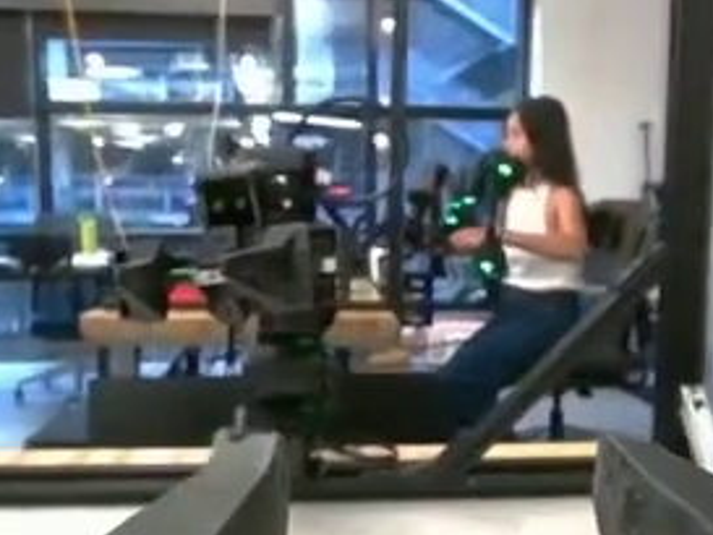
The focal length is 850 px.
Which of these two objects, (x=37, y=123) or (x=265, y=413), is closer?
(x=265, y=413)

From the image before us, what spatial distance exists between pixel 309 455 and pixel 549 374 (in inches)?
9.20

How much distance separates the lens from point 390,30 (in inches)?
165.07

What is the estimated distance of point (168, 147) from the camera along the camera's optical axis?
4148 millimetres

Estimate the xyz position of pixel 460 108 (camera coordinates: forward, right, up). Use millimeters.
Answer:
(4352, 530, 800)

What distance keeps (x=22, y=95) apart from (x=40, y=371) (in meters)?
1.37

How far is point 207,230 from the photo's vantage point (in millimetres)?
653

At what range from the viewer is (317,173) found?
0.70 meters

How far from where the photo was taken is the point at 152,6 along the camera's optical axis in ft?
13.85

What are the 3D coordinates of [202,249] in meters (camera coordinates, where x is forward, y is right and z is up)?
(0.638, -0.115, 0.013)

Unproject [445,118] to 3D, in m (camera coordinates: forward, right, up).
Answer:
(4.347, 0.450, 0.746)

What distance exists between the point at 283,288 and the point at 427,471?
0.868ft

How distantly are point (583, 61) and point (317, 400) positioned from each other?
13.103 ft

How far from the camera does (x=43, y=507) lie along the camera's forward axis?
726 millimetres

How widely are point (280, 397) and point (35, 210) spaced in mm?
3712

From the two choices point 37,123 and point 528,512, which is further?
point 37,123

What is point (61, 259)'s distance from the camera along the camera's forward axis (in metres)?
3.99

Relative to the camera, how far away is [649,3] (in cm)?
438.0

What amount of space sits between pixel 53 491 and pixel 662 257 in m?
0.58

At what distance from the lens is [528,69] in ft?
14.42
